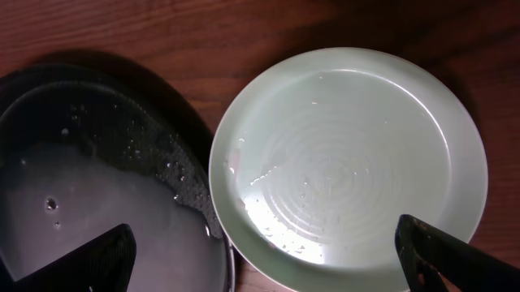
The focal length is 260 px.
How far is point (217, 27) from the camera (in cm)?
21.7
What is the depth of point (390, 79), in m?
0.177
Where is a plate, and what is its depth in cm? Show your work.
Position in the image: (347, 149)
Endpoints: (210, 169), (486, 169)
Apparent size = 486 - 210 = 276 px
Actual size ≈ 19.3 cm
Depth = focal length · actual size / apparent size = 260 · 19.3 / 276 = 18.2 cm
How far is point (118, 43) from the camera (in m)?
0.244
